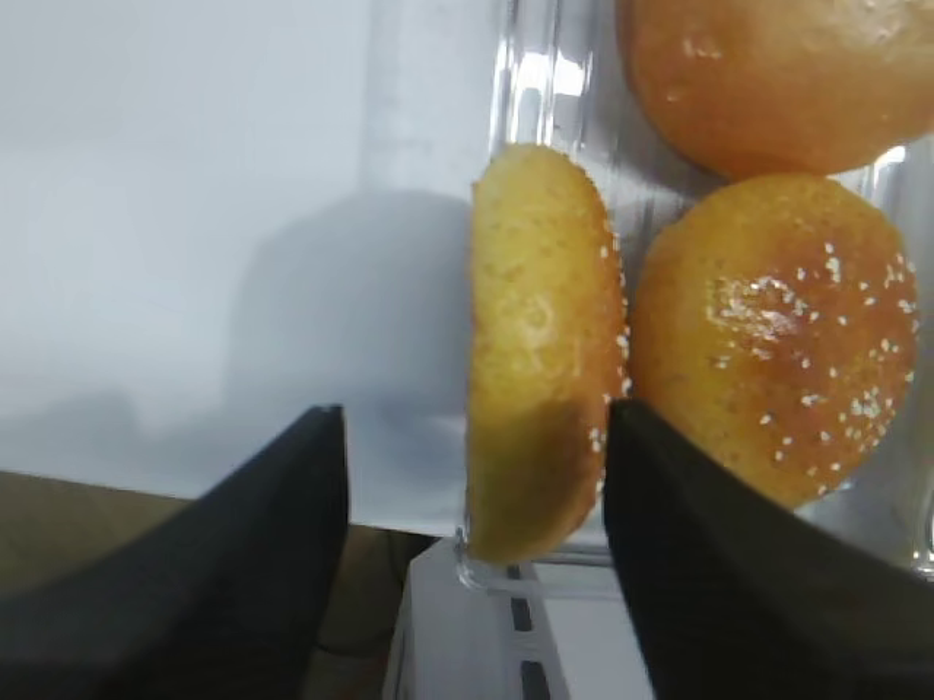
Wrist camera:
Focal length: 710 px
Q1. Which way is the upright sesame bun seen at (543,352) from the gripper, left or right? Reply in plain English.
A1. With the gripper as reference, the upright sesame bun seen at (543,352) sits to the right.

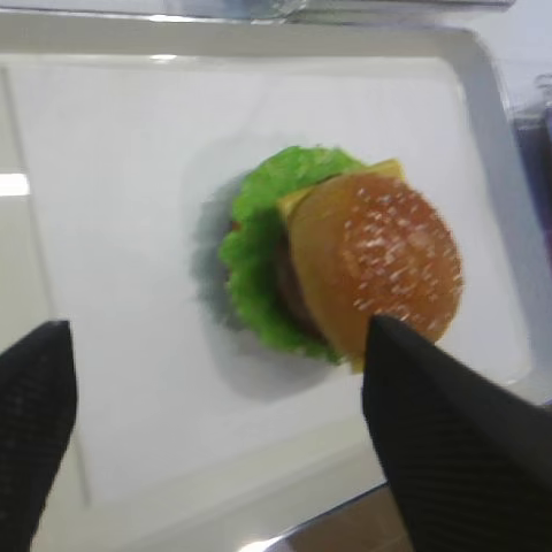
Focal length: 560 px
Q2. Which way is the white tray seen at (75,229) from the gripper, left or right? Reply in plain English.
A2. With the gripper as reference, the white tray seen at (75,229) sits to the left.

